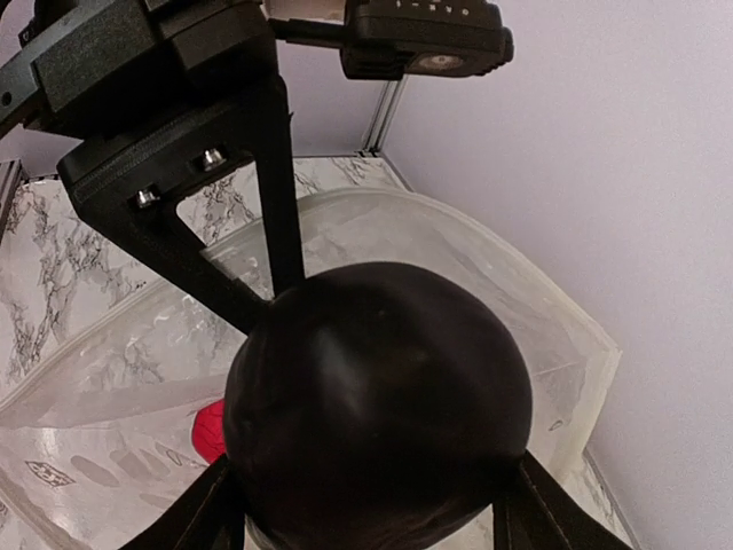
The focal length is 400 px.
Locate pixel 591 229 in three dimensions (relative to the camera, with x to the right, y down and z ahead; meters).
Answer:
(0.305, -0.055, 0.451)

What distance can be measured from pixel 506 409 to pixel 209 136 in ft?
0.299

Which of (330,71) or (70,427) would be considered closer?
(70,427)

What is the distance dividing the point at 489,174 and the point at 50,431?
26.72 inches

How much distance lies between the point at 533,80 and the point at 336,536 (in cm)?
59.3

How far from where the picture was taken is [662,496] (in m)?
0.354

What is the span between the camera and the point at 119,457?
0.306 m

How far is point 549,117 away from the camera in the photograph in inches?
18.85

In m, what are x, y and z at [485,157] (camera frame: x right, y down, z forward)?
(0.205, -0.183, 0.595)

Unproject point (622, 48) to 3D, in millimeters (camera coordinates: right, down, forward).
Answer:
(327, -275, 356)

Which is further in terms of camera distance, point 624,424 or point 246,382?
point 624,424

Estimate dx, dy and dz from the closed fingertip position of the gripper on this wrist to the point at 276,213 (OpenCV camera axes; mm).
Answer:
(-23, -68, 13)

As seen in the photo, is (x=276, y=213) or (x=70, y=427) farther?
(x=70, y=427)

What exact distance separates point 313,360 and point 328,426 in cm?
1.3

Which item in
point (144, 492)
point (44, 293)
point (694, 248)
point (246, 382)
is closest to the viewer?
point (246, 382)

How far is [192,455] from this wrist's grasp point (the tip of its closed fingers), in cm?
31.6

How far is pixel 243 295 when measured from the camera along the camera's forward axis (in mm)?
117

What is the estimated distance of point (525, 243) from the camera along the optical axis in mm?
550

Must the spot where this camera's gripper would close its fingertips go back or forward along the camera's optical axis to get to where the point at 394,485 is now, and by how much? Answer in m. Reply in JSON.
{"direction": "back", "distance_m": 0.028}

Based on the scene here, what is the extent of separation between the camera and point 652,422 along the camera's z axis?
38.1cm

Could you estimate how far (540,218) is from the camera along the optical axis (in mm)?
522

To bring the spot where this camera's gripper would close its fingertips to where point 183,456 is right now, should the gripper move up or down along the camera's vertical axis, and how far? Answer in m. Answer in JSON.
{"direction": "down", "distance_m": 0.128}

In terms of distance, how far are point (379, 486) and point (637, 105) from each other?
50.3cm

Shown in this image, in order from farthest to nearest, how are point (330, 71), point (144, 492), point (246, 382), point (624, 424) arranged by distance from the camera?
1. point (330, 71)
2. point (624, 424)
3. point (144, 492)
4. point (246, 382)

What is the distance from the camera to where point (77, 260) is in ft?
1.417

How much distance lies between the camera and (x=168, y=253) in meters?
0.104

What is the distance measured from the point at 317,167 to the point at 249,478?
2.240ft
